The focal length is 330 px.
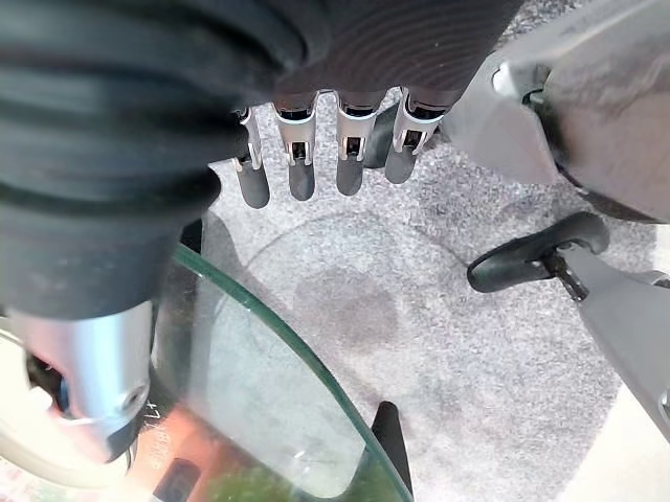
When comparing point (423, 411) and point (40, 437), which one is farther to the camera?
point (423, 411)

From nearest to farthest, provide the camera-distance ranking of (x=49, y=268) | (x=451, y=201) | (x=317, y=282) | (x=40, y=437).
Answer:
1. (x=49, y=268)
2. (x=40, y=437)
3. (x=451, y=201)
4. (x=317, y=282)

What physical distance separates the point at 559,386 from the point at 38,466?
0.827 meters

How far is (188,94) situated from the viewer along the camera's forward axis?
0.045 metres

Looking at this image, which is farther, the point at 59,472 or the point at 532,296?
the point at 532,296

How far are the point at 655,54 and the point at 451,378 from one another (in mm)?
717

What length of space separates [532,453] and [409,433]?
10.77 inches

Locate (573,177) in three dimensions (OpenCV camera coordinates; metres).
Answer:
(0.111, -0.040, 0.145)

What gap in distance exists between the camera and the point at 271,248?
664 mm

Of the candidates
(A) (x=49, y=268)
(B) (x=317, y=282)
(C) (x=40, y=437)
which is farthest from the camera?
(B) (x=317, y=282)

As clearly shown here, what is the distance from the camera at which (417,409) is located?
78.8cm

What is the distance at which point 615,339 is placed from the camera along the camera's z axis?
304mm

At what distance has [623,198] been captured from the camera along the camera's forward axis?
0.114 metres

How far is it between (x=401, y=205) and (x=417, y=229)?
52 millimetres

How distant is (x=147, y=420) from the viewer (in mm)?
288

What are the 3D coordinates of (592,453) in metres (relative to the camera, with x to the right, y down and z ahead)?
(0.601, 0.409, 0.732)

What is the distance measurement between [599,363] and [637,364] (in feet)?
1.486

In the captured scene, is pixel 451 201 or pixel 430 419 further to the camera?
pixel 430 419

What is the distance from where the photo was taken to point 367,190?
22.19 inches

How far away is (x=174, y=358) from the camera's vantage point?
0.813 ft

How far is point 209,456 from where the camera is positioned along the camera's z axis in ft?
0.992

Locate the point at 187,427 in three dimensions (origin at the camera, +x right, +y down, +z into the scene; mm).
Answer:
(-115, 137, 288)

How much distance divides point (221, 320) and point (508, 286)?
0.499m
